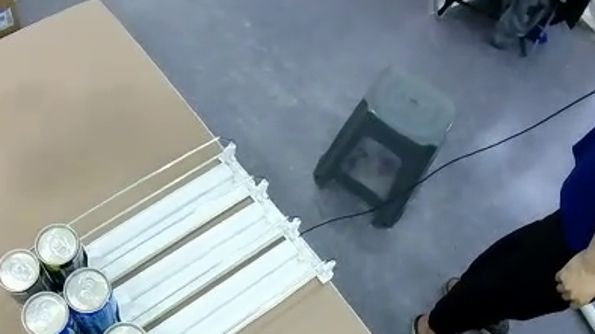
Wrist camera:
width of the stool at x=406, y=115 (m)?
0.275 metres

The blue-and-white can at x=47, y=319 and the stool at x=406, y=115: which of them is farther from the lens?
the stool

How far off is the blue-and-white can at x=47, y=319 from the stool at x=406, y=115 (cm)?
126.6 centimetres

